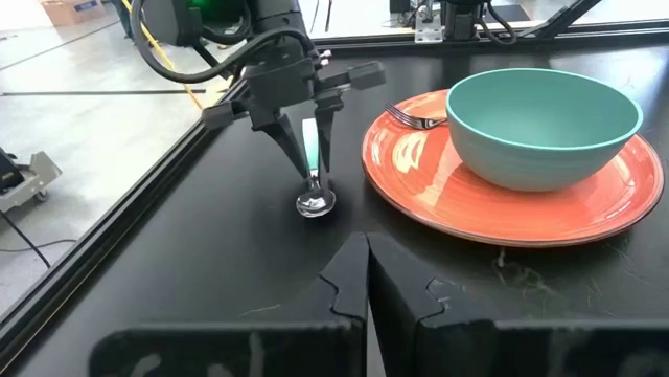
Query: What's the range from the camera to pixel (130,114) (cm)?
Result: 244
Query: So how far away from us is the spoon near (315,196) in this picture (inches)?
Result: 13
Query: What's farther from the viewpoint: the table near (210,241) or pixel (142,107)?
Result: pixel (142,107)
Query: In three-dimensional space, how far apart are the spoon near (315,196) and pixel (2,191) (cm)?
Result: 209
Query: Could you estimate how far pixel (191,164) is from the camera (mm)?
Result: 427
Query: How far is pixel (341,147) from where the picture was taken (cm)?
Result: 42
